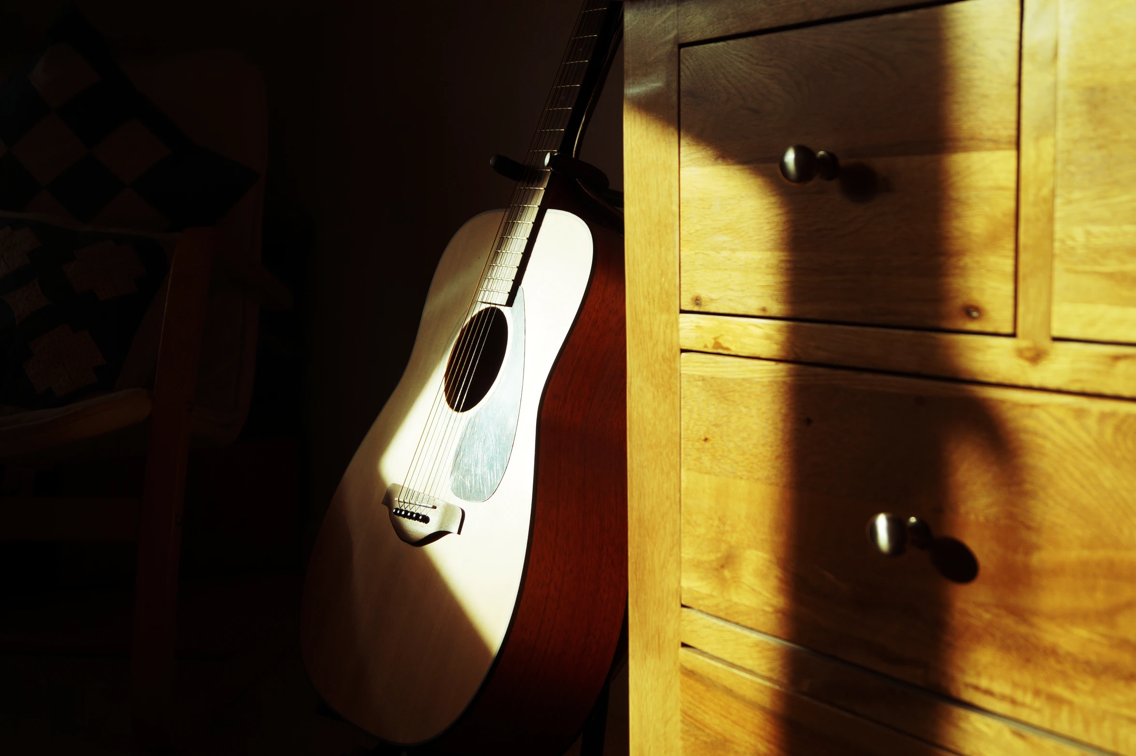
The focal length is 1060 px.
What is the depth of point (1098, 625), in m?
0.624
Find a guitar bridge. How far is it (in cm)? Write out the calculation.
Pixel: (421, 515)
Edge pixels: (383, 503), (460, 529)
Apparent size = √((460 − 383)² + (529 − 503)²) = 81 px
Physical size ≈ 8.0 cm
Depth = focal length × physical size ÷ apparent size = 1060 × 8.0 ÷ 81 = 104.7 cm
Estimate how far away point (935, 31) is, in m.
0.653
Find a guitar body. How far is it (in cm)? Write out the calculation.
Pixel: (489, 509)
Edge pixels: (425, 740), (570, 186)
Apparent size = √((570 − 425)² + (740 − 186)²) = 573 px
Physical size ≈ 54.7 cm
Depth = focal length × physical size ÷ apparent size = 1060 × 54.7 ÷ 573 = 101.2 cm
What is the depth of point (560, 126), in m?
1.129
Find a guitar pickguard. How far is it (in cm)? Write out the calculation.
Pixel: (493, 422)
Edge pixels: (468, 499), (523, 288)
Apparent size = √((523 − 468)² + (499 − 288)²) = 218 px
Physical size ≈ 21.1 cm
Depth = focal length × physical size ÷ apparent size = 1060 × 21.1 ÷ 218 = 102.6 cm
